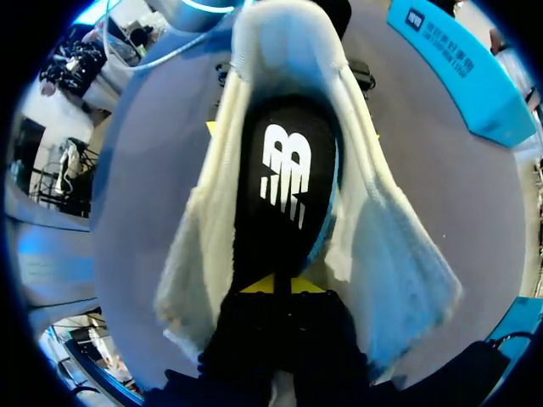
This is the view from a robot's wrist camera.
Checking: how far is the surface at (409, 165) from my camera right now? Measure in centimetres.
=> 14.4 cm.
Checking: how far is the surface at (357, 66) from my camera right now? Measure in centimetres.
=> 10.3 cm.
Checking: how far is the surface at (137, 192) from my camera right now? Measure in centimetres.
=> 16.0 cm.
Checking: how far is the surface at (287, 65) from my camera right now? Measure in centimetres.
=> 7.3 cm.
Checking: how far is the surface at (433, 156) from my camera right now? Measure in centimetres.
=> 14.4 cm.
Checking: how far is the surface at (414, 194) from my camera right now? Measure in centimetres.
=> 14.0 cm.
